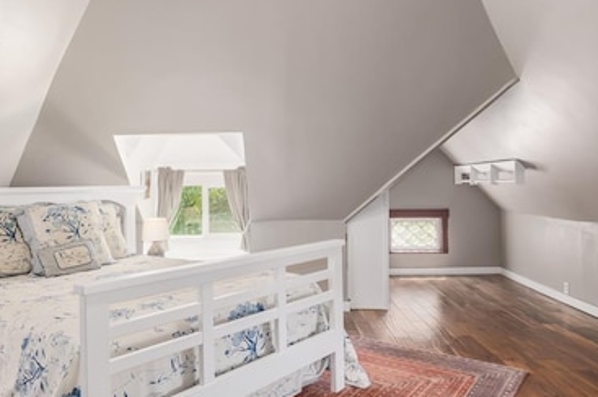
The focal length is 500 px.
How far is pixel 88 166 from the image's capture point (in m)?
4.27

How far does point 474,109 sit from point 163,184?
320 cm

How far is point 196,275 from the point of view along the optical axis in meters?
2.06

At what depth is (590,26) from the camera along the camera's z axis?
8.35ft

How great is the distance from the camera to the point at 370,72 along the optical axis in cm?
344

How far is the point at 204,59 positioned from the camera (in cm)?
335

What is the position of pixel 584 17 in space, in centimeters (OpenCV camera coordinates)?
(144, -92, 253)

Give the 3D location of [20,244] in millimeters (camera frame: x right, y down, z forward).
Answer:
(-1754, 289, 3070)

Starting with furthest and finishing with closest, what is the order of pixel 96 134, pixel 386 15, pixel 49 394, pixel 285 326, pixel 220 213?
pixel 220 213
pixel 96 134
pixel 386 15
pixel 285 326
pixel 49 394

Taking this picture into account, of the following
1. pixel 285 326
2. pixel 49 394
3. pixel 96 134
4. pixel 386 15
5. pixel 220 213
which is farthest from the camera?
pixel 220 213

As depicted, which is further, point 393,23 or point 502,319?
point 502,319

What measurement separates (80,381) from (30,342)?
0.51m

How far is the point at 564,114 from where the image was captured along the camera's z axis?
3.34 m

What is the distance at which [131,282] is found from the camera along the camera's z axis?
1762 millimetres

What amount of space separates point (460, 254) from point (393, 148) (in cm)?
298

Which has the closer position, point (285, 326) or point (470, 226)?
point (285, 326)

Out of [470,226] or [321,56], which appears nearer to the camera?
[321,56]

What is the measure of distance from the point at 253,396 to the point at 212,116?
209 cm

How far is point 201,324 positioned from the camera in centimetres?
209

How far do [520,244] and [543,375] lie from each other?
2.98 meters

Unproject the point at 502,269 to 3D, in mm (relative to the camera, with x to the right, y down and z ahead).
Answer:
(2574, 890, 6402)

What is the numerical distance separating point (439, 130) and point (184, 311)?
8.53 feet

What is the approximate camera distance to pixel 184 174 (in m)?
5.39
